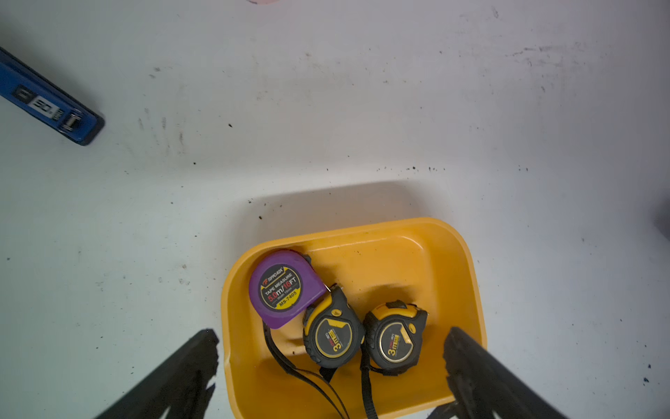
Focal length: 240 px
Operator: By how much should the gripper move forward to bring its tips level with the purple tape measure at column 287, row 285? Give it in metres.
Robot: 0.119 m
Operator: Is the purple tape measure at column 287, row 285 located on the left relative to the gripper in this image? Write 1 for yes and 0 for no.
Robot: 1
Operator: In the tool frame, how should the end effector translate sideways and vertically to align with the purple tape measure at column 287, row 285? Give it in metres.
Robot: 0.045 m to the left, 0.089 m down
